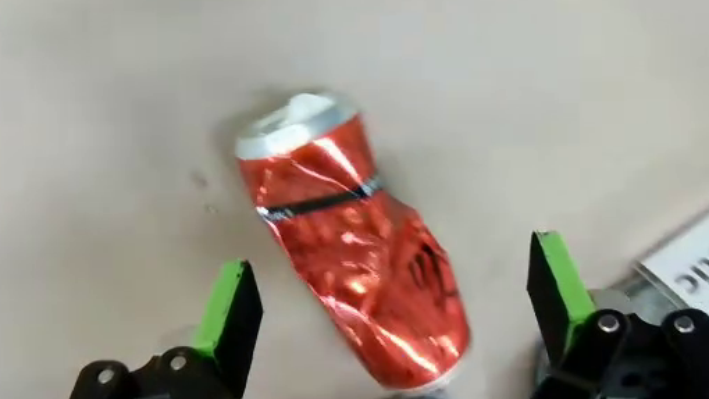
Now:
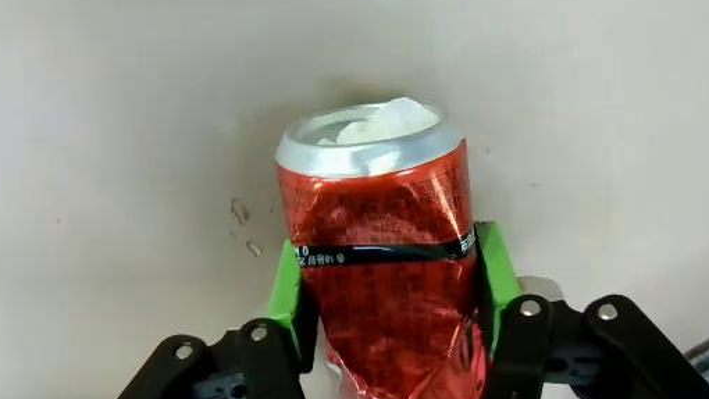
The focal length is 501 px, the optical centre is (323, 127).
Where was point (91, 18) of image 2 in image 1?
[83, 32]
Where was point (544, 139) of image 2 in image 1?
[432, 110]
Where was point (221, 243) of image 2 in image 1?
[189, 207]
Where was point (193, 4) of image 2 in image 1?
[165, 19]
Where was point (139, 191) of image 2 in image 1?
[122, 168]
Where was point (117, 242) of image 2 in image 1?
[103, 214]
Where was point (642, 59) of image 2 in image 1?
[506, 45]
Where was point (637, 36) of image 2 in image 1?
[500, 29]
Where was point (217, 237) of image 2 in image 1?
[186, 202]
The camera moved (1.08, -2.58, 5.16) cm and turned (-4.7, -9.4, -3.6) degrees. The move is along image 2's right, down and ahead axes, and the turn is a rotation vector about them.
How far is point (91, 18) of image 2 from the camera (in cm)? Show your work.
Same point in image 1: (83, 32)
Lens distortion: too large to triangulate
Estimated depth ≈ 14.9 cm
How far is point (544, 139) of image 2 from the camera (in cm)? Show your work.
Same point in image 1: (432, 110)
Lens distortion: too large to triangulate
Estimated depth ≈ 16.4 cm
